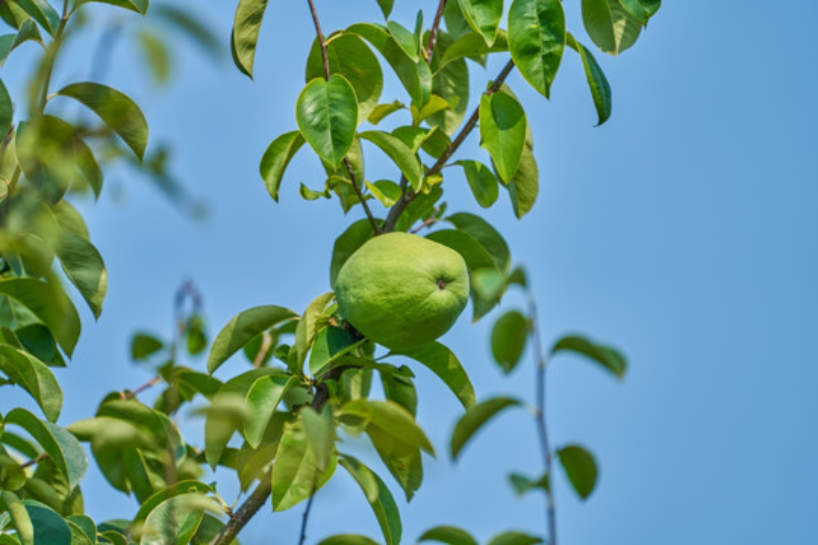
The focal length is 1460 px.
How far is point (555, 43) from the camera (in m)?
0.856
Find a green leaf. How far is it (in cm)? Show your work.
Pixel: (112, 112)
Opposite edges: (73, 84), (146, 140)
Apparent span = sqrt((146 - 73)**2 + (140 - 84)**2) = 92 px
Actual span ~ 5.8 cm
Distance from the camera = focal length * actual span / apparent span = 1460 * 5.8 / 92 = 92.0 cm
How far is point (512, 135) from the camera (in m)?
0.888
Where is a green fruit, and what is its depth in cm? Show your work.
Pixel: (402, 289)
Opposite edges: (335, 294), (467, 286)
Apparent span = sqrt((467 - 335)**2 + (294 - 286)**2) = 132 px
Actual span ~ 7.5 cm
Distance from the camera = focal length * actual span / apparent span = 1460 * 7.5 / 132 = 83.0 cm
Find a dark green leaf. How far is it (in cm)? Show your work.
Pixel: (297, 470)
Opposite edges: (291, 506), (300, 424)
Apparent span = sqrt((300 - 291)**2 + (506 - 424)**2) = 82 px
Actual span ~ 4.5 cm
Distance from the camera = focal length * actual span / apparent span = 1460 * 4.5 / 82 = 80.1 cm
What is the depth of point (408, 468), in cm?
89.9
